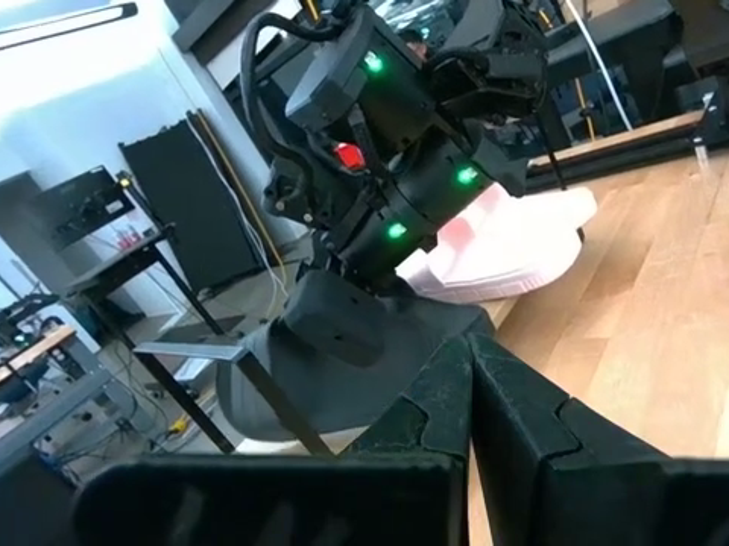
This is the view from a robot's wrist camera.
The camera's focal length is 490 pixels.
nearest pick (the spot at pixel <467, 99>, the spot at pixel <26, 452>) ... The spot at pixel <467, 99>
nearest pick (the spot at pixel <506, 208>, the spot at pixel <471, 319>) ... The spot at pixel <471, 319>
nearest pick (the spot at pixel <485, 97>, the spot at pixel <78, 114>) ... The spot at pixel <485, 97>
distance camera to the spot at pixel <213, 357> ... 312 mm
